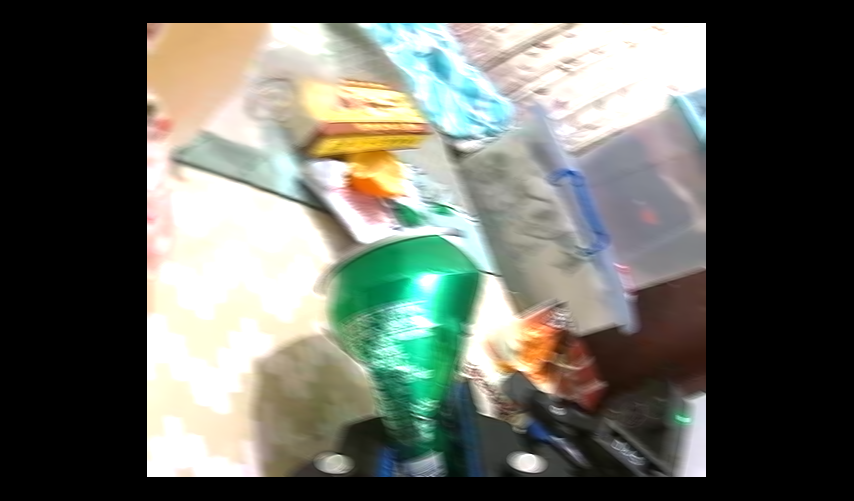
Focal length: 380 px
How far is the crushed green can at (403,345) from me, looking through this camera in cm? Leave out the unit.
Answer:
9.4
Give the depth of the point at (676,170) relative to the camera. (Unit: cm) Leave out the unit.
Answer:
59.7
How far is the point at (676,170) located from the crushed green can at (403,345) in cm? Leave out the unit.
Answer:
72.1
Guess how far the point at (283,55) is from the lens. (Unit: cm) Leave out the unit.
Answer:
13.3
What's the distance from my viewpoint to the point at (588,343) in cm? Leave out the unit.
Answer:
141.7
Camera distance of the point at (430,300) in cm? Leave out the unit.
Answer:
9.9
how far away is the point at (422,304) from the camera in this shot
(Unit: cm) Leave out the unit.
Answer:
9.8
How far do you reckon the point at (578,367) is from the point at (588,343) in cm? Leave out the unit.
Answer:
20.2
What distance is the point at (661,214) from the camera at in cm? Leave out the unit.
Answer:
62.0
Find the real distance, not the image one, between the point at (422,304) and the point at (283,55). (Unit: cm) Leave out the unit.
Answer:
11.7
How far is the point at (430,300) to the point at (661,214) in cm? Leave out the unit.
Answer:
69.2
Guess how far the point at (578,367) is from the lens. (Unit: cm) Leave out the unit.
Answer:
125.7
